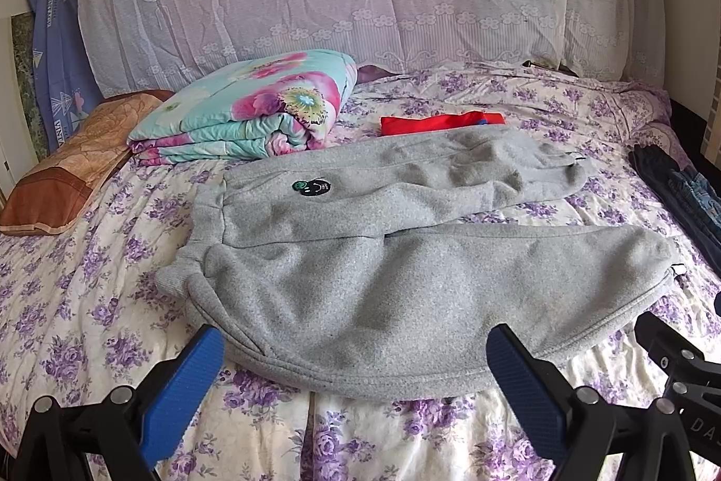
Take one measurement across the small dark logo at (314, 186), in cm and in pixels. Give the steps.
Real span ≈ 5.0 cm
Edge pixels: (293, 189), (331, 185)
Span in pixels = √((331 - 293)² + (189 - 185)²) = 38 px
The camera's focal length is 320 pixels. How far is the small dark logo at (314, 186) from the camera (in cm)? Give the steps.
Depth = focal length × real span / span in pixels = 320 × 5.0 / 38 = 42.1 cm
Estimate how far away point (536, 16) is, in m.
0.580
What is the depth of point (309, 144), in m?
0.533
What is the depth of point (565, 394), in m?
0.063
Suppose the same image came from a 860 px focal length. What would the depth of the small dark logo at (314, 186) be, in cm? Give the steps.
Depth = focal length × real span / span in pixels = 860 × 5.0 / 38 = 113.2 cm
